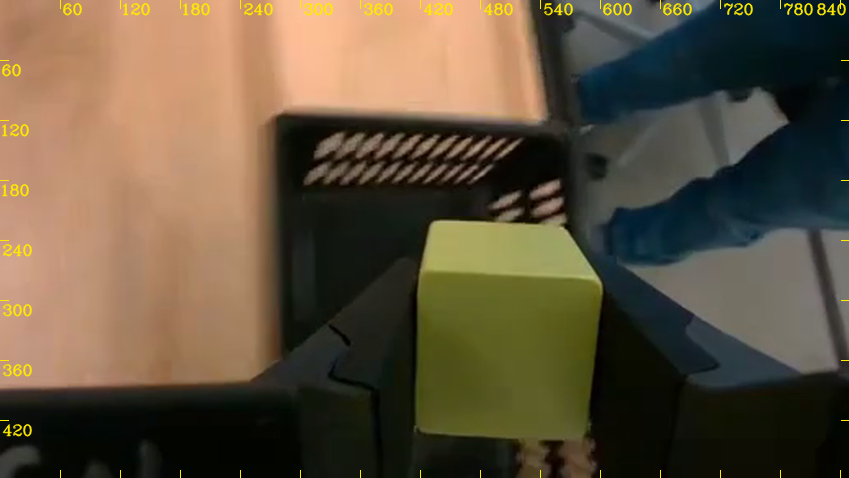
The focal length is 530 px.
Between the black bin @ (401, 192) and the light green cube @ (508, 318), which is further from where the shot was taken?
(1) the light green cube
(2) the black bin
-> 2
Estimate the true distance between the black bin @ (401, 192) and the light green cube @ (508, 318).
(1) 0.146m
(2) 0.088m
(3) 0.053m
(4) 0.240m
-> 1
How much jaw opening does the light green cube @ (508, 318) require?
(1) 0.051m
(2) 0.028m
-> 2
